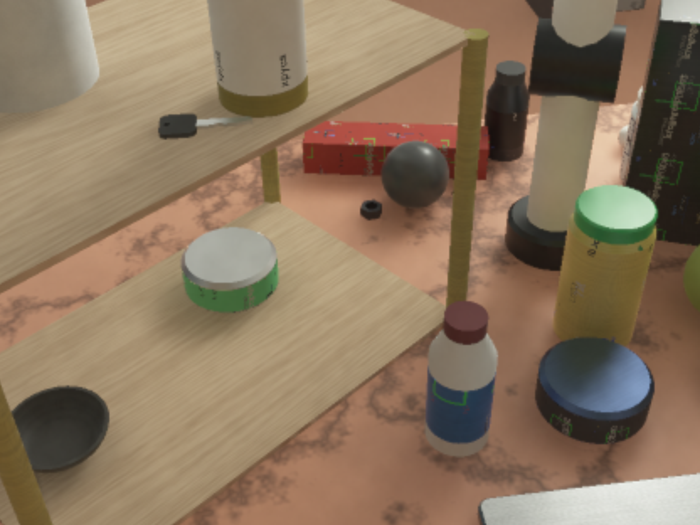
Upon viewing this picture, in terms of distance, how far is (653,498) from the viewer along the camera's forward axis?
654mm

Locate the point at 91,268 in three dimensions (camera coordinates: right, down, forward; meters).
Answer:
(-0.243, 0.006, 0.872)

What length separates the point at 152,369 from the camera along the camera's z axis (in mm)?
763

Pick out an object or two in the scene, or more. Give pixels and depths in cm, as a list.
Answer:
- box (376, 143): 95.6 cm
- ball (414, 174): 88.8 cm

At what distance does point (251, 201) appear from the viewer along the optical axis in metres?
0.949

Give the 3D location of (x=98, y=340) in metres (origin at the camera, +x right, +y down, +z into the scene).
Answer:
(-0.214, 0.067, 0.790)

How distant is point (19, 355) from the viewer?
77.7 cm

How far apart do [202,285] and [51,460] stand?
0.191 m

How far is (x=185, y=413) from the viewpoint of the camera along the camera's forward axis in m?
0.727

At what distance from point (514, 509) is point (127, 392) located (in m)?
0.313

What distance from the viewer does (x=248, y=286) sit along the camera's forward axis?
0.795 m

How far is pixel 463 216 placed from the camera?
73.3 cm

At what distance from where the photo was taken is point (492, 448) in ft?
2.310

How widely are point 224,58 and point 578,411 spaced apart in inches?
14.19
